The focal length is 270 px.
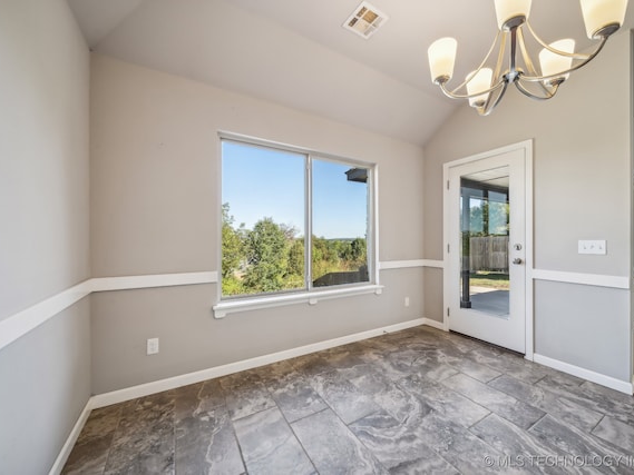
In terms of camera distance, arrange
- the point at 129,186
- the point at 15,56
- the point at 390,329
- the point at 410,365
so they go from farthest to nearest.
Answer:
the point at 390,329 → the point at 410,365 → the point at 129,186 → the point at 15,56

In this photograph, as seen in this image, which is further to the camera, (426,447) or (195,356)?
(195,356)

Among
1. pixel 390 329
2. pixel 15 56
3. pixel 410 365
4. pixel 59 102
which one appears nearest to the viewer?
pixel 15 56

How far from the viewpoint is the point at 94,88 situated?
2.00 m

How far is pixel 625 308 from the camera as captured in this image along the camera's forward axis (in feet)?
6.66

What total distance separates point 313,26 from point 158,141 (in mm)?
1541

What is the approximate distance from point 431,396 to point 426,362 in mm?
601

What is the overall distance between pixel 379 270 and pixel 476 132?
6.55 feet

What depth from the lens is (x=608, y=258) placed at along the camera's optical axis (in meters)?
2.11

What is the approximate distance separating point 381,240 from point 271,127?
1.84m

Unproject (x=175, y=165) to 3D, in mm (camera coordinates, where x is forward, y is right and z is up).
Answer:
(2258, -1145, 591)

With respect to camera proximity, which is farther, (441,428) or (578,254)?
(578,254)

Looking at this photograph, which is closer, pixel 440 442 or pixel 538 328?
pixel 440 442

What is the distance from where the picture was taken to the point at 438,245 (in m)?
3.56

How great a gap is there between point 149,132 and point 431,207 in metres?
3.26

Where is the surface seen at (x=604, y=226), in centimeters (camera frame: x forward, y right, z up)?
(214, 239, 9)

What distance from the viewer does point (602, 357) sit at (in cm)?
214

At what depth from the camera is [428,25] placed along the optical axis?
2161 mm

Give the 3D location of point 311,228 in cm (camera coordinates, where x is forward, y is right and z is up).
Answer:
(301, -5, 10)

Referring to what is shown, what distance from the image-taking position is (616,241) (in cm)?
207

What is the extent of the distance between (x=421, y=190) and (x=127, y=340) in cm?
364

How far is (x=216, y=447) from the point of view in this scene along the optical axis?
161 centimetres

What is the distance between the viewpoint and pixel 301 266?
296 cm
